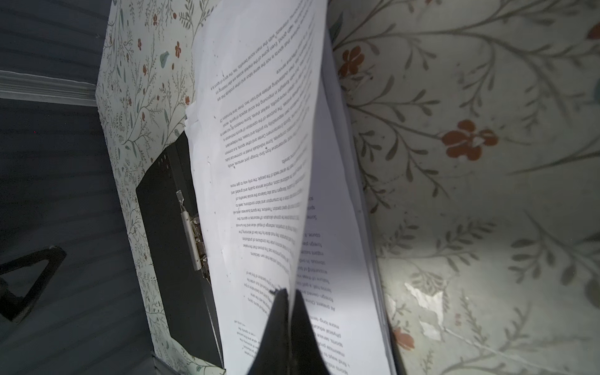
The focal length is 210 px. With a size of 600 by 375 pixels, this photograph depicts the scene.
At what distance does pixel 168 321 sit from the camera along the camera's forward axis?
16.81 inches

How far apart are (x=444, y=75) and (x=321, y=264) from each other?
129 millimetres

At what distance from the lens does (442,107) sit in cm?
10.8

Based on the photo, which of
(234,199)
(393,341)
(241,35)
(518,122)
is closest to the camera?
(518,122)

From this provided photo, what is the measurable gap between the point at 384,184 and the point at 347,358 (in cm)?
11.8

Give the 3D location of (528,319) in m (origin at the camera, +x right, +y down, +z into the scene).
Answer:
(0.103, 0.055, 0.102)

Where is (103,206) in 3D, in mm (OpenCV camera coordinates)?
(-563, 50, 583)

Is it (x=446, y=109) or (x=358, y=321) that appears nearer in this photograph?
(x=446, y=109)

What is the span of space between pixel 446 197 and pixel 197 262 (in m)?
0.266

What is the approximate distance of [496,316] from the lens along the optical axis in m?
0.109

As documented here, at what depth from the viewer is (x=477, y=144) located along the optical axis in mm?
103

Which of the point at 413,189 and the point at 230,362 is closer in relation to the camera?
the point at 413,189

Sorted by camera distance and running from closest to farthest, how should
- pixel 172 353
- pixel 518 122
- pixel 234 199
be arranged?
1. pixel 518 122
2. pixel 234 199
3. pixel 172 353

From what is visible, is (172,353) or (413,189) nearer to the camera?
(413,189)

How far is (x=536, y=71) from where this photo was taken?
8.8 centimetres

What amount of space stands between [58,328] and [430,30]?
0.822 m

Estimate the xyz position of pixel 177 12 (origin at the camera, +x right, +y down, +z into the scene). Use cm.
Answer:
(-14.9, -19.9, 24.5)

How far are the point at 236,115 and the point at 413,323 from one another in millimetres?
196

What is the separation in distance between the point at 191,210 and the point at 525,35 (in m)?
0.318

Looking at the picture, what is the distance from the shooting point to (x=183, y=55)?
0.251 metres

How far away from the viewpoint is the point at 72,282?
0.506m

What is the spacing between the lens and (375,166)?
0.132 meters

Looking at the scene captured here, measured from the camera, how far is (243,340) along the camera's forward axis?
23.2 centimetres
